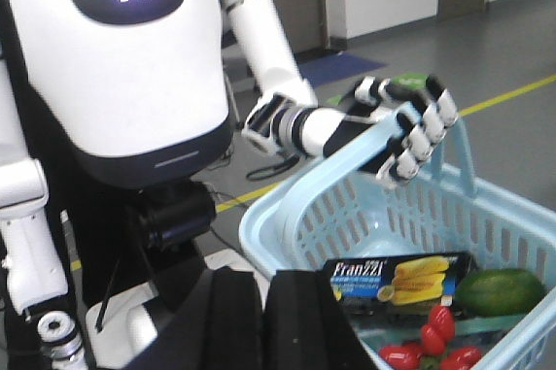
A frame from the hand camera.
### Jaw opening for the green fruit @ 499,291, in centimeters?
About 4.5 cm.

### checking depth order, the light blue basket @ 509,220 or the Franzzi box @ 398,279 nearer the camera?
The light blue basket.

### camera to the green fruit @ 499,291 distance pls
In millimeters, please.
About 467 mm.

